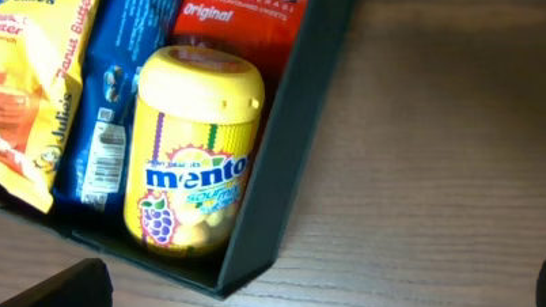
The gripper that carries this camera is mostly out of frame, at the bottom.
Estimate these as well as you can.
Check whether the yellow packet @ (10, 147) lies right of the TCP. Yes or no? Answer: no
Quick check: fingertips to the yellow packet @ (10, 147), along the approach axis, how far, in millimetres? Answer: 110
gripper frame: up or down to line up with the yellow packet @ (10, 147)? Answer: down
